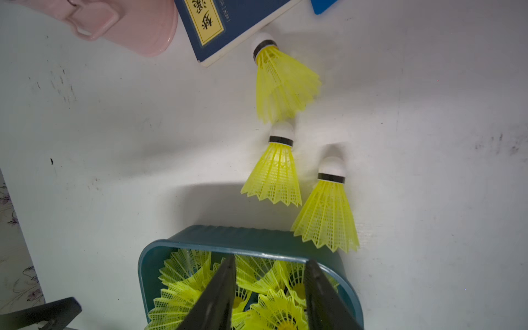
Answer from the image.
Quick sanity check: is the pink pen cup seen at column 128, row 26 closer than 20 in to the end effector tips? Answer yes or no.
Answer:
Yes
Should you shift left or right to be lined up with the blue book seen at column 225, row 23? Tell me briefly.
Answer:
Left, as far as I can tell.
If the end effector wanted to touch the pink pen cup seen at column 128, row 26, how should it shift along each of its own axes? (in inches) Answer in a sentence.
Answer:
It's 5.4 in left, 4.7 in up and 6.2 in forward in the gripper's frame.
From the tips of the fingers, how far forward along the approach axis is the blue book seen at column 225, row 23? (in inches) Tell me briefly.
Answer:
Looks like 7.0 in.
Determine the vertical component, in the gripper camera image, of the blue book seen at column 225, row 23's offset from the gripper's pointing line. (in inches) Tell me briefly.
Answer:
4.9 in up in the tool frame.
